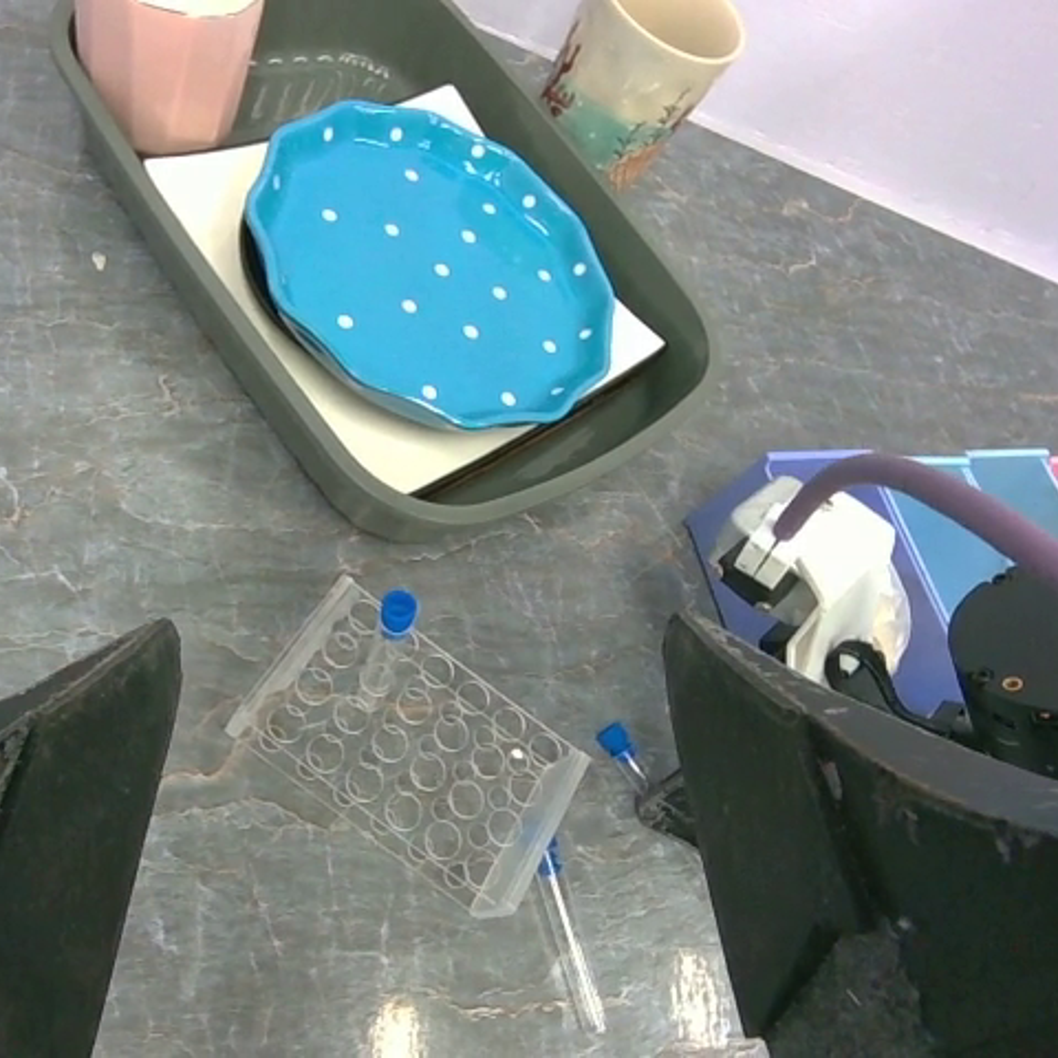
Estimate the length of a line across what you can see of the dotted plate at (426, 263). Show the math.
Actual size: about 19.5 cm
Edge pixels: (281, 128), (574, 405)
Apparent size = sqrt((574 - 281)^2 + (405 - 128)^2) = 403 px
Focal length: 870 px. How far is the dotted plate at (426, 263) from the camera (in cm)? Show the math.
Distance = focal length * actual size / apparent size = 870 * 19.5 / 403 = 42.1 cm
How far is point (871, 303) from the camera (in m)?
0.659
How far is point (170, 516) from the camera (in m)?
0.390
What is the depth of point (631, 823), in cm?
40.1
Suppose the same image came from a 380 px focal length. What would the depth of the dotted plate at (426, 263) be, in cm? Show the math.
Distance = focal length * actual size / apparent size = 380 * 19.5 / 403 = 18.4 cm
